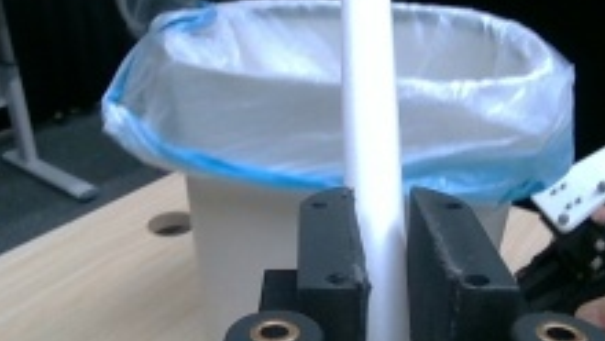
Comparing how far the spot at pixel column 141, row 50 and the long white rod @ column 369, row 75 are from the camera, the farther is the spot at pixel column 141, row 50.
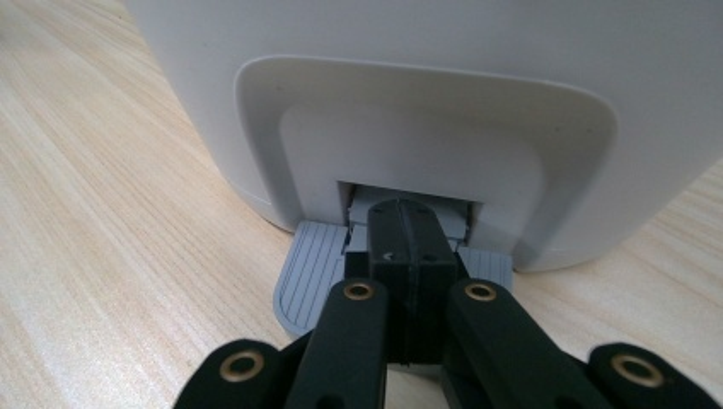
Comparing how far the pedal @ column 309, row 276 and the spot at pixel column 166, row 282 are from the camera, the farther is the spot at pixel column 166, row 282.
